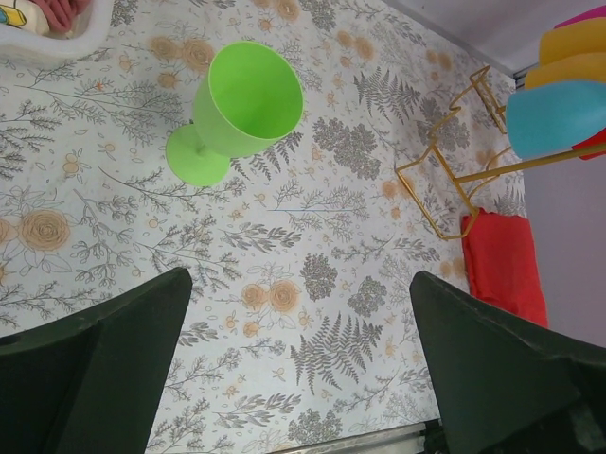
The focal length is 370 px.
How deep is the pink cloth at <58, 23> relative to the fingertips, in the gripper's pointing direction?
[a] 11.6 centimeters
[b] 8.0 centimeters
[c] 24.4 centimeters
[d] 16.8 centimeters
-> c
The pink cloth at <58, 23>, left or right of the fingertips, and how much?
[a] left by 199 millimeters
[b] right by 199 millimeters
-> a
